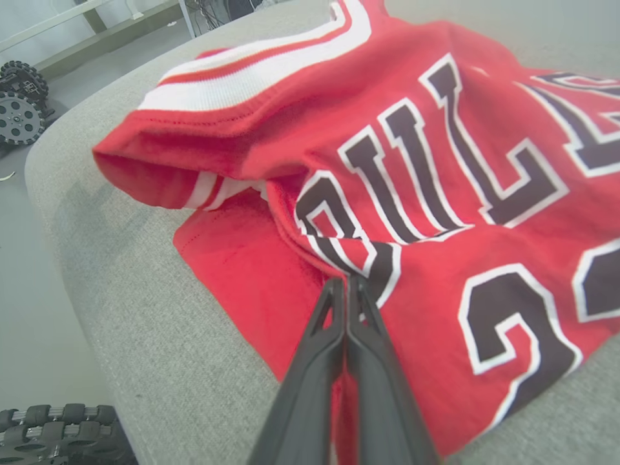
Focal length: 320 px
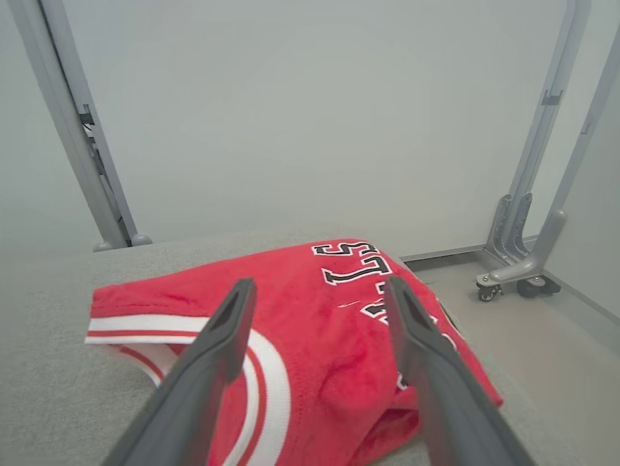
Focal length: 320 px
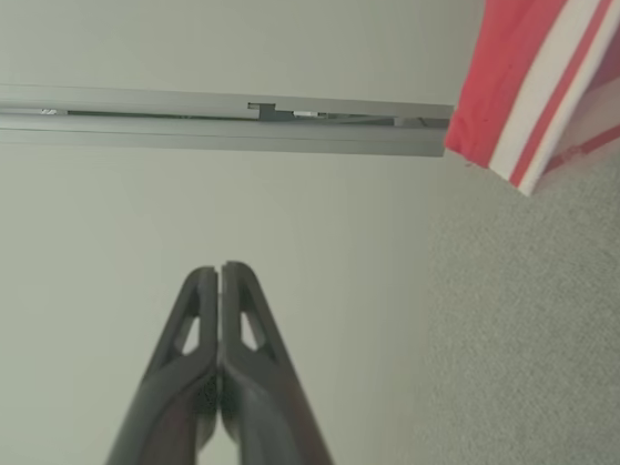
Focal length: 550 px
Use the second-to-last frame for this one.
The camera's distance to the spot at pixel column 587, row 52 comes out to 0.683 meters.
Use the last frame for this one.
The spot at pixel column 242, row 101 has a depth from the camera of 0.695 meters.
